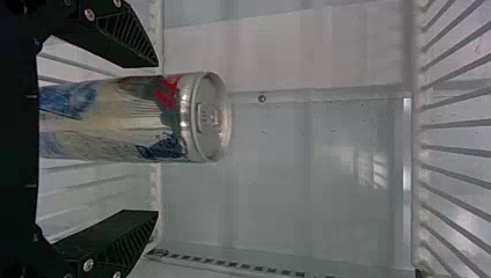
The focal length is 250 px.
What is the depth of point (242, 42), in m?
0.28
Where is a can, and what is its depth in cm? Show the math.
Pixel: (136, 118)
Opposite edges: (135, 77), (135, 161)
Apparent span = 161 - 77 = 84 px
True span: about 4.8 cm
Depth = focal length * true span / apparent span = 250 * 4.8 / 84 = 14.3 cm
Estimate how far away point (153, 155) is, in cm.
13.7
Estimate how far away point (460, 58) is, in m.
0.22
